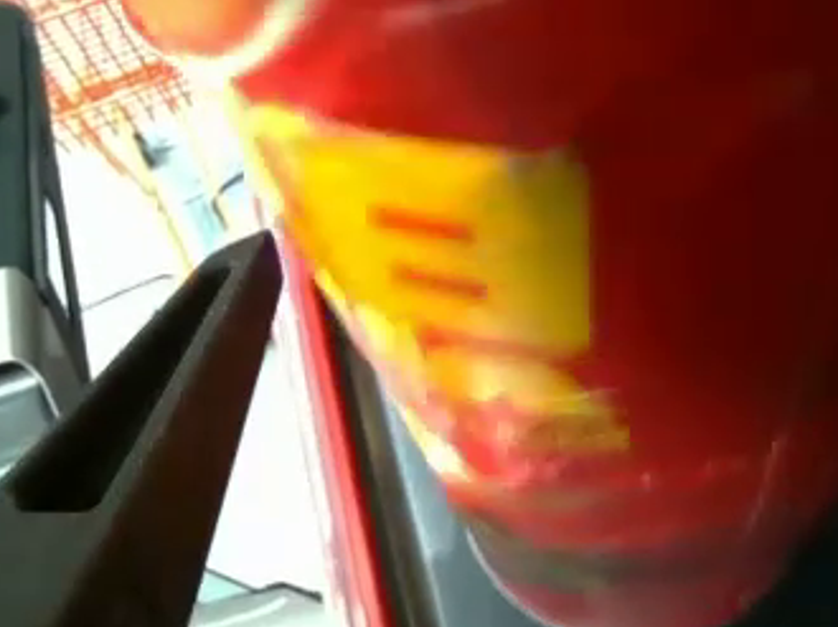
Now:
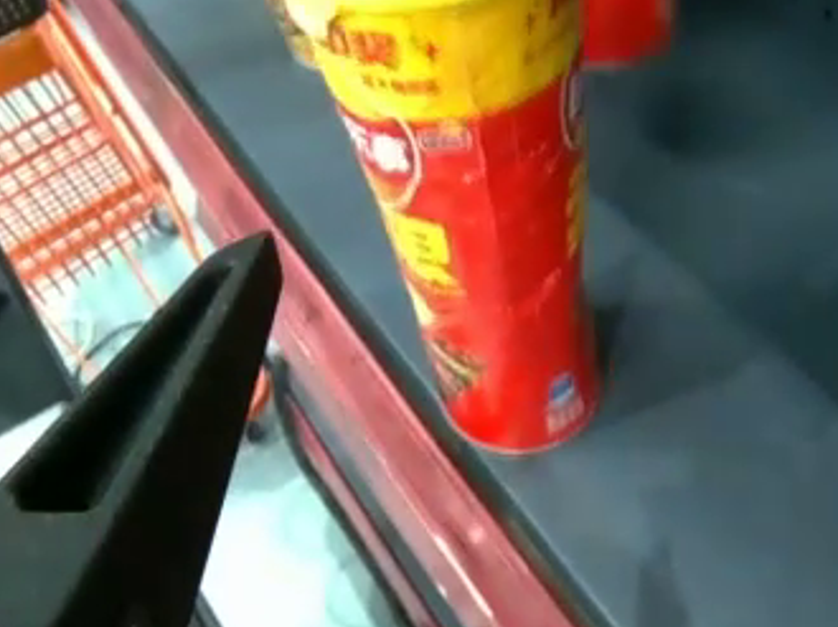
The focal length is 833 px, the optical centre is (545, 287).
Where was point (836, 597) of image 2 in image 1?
out of view
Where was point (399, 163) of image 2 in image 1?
moved
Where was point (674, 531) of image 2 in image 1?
out of view
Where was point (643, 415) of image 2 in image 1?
out of view
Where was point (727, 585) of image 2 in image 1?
out of view
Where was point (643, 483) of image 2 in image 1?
out of view
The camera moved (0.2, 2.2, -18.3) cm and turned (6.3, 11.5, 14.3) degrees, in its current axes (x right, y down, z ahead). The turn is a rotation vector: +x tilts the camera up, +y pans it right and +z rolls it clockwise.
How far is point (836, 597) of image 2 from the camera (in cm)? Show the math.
In image 1: out of view, so can't triangulate
Depth: about 30.0 cm
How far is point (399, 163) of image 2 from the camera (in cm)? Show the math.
In image 1: it moved, so can't triangulate
Depth: about 20.8 cm
